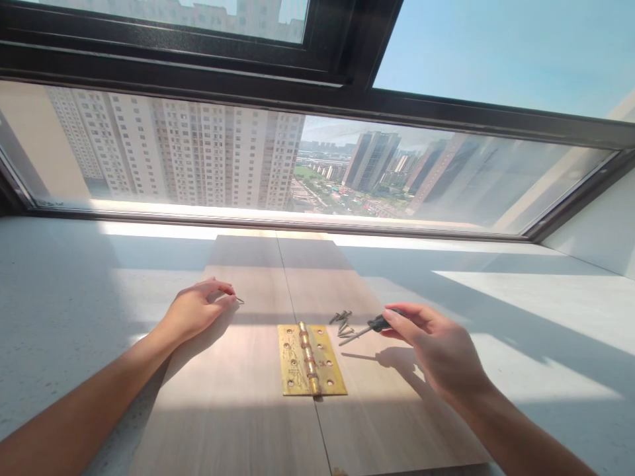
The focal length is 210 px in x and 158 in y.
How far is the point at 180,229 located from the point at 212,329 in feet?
1.380

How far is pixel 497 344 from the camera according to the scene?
41.4 cm

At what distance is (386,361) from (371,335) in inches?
1.57

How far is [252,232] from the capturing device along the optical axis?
579mm

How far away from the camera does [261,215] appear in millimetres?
796

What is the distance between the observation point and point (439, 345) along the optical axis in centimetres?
24.6

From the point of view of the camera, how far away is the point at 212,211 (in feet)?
2.382

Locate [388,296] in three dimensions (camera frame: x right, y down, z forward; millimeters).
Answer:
(133, 152, 452)

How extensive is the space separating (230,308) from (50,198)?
778 mm

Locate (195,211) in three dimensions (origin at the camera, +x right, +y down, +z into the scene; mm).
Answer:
(-447, -129, 685)

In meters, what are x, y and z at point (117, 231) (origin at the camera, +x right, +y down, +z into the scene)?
(-0.541, -0.024, 0.461)

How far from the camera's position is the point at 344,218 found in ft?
3.122

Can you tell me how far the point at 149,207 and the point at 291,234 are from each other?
1.754ft

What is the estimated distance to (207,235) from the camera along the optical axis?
0.520m

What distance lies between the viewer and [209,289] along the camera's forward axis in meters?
0.284

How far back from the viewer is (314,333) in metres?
0.312
